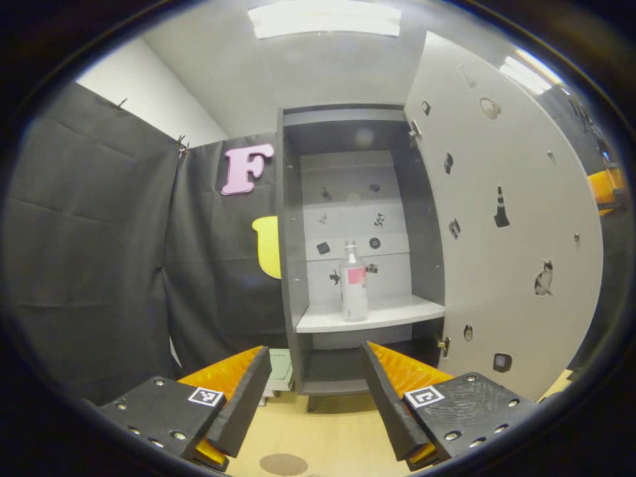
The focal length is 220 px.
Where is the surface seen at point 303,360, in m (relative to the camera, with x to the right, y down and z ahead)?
(-0.039, 0.377, 0.486)

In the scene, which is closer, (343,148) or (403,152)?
(403,152)

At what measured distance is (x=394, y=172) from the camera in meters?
0.823

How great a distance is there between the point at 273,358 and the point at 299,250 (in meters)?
0.510

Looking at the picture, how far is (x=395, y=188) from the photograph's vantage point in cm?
81.1

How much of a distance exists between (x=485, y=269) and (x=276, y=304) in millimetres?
893

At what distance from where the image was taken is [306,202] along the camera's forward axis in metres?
0.838

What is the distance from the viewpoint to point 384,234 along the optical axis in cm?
78.2

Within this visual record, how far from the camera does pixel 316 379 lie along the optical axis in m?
0.490

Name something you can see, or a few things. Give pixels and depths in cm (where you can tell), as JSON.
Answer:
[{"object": "round brown coaster", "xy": [283, 464]}, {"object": "grey cabinet", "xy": [290, 265], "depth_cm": 50.4}, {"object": "clear bottle", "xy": [354, 283]}, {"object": "pale box", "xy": [281, 371], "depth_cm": 59.3}, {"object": "white shelf", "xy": [396, 313], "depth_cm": 51.0}]

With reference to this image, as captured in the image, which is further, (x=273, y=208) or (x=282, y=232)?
(x=273, y=208)

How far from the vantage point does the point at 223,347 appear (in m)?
0.946

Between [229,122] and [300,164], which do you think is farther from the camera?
[229,122]

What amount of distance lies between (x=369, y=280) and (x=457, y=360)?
47.5 cm

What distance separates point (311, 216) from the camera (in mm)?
825

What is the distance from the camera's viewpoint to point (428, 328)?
55.2 centimetres

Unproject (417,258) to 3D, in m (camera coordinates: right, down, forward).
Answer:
(0.347, 0.077, 0.682)

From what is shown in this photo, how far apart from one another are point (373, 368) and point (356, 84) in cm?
301.7
